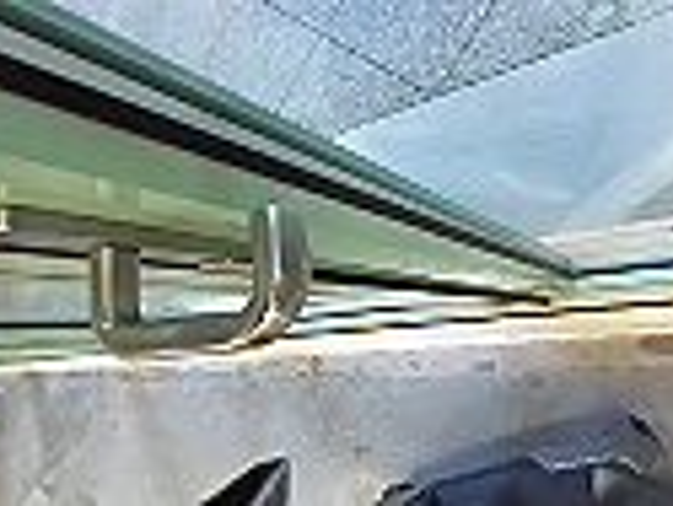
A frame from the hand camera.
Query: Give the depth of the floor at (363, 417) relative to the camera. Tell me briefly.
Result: Somewhere near 137.5 cm.
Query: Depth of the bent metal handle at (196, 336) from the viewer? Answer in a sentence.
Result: It's about 20.1 cm away.
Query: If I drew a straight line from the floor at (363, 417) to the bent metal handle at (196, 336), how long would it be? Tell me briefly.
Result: Roughly 125.8 cm in a straight line.
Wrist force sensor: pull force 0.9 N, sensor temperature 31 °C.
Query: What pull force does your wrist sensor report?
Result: The wrist sensor reports a pull force of 0.9 N.
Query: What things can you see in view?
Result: I can see a metal handle, greenish glass panels with dark edges, grey surfaces and some dark objects at the bottom.
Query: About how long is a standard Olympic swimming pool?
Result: An Olympic swimming pool is 50 metres long.
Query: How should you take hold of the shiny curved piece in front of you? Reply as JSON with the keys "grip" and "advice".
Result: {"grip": "close the fingers around the bar", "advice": "hold it firmly but pull gently, and keep clear of the glass"}
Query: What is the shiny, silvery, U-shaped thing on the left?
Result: It looks like a bent metal handle.
